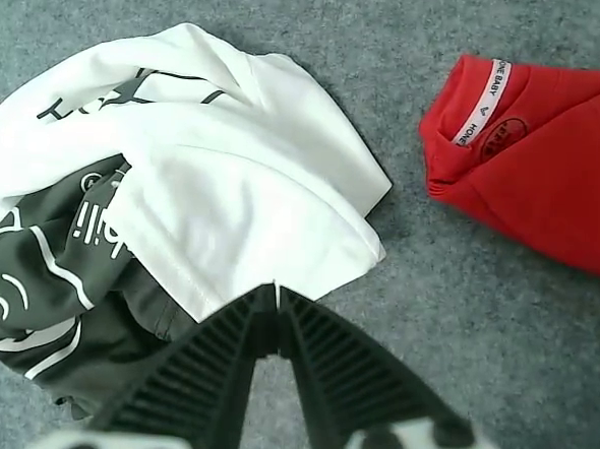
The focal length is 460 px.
**Distance of the white shirt seen at x=235, y=177 relative to the dark grey shirt seen at x=51, y=299? Give it in m.**
0.10 meters

**How far is it from the spot at pixel x=92, y=53 over to the spot at pixel x=143, y=218? Give it in m.**
0.12 meters

**Determine whether the dark grey shirt seen at x=51, y=299 is positioned at a distance of less than 0.4 meters from the camera.**
Yes

**Pick the farther one: the spot at pixel x=403, y=316 or the white shirt seen at x=235, y=177.**
The spot at pixel x=403, y=316

**Distance of the spot at pixel x=546, y=173 from the lens? Give it in m.**
0.24 meters

**Could you estimate how much farther the spot at pixel x=92, y=53 is from the camera than the spot at pixel x=190, y=417? Give it in m.**
0.18 meters

